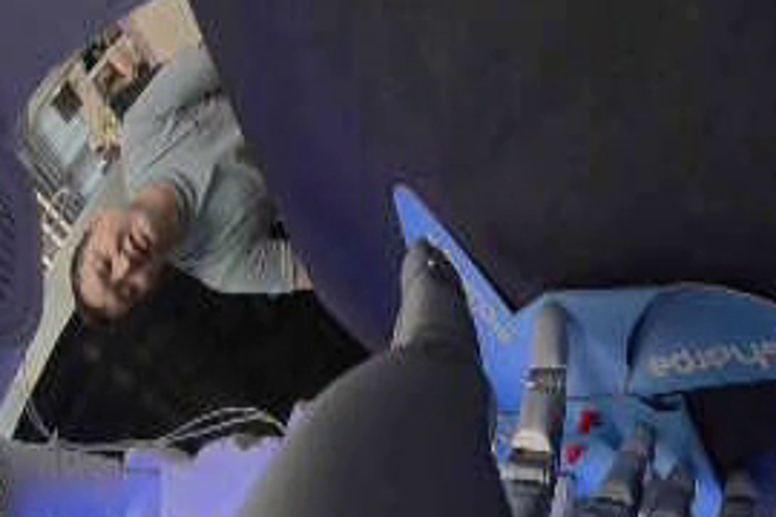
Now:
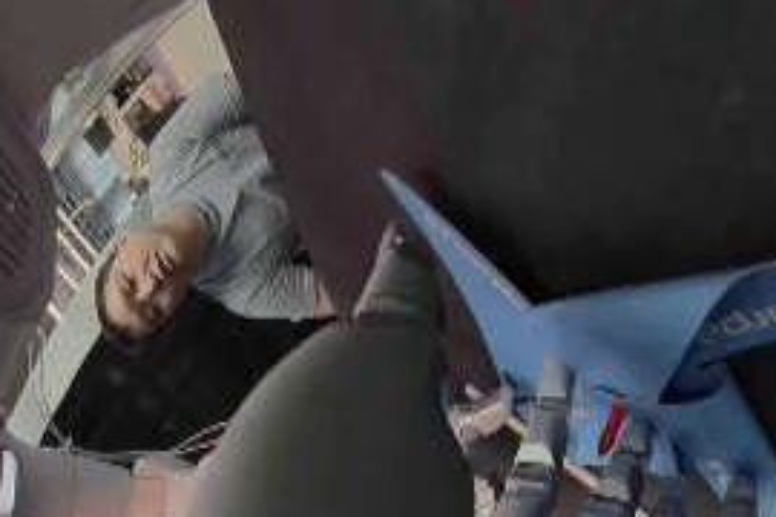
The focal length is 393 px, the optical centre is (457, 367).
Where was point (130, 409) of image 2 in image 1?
[107, 384]
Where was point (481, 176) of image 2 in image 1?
[464, 200]
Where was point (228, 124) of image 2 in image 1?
[202, 96]
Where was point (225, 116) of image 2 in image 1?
[199, 89]
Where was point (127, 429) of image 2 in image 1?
[105, 405]
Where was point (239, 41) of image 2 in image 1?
[222, 40]
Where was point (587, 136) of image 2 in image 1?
[563, 186]
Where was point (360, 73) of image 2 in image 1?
[347, 92]
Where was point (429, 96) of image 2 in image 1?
[416, 125]
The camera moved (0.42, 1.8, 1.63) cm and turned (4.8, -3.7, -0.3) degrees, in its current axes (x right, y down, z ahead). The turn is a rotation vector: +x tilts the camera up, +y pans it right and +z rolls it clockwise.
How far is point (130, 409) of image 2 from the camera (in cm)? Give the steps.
In image 1: (107, 384)
Lens distortion: too large to triangulate
Depth ≈ 108.3 cm
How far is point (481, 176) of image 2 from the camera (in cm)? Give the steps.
In image 1: (464, 200)
Lens distortion: too large to triangulate
Depth ≈ 15.0 cm
